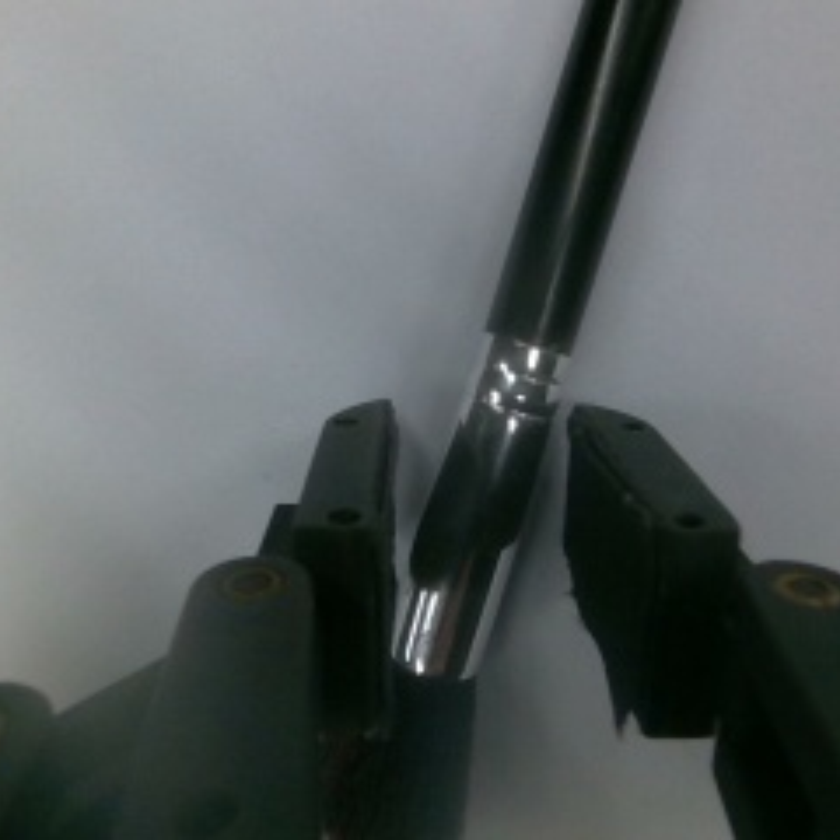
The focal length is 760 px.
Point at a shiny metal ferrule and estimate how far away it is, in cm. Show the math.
Position in the image: (470, 526)
Opposite edges: (427, 672), (524, 343)
Span in the image = sqrt((524 - 427)^2 + (672 - 343)^2) = 343 px
True span ≈ 3.9 cm
Distance from the camera = focal length * true span / span in the image = 760 * 3.9 / 343 = 8.6 cm
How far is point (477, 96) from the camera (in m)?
0.10
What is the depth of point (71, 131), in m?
0.11
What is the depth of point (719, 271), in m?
0.10
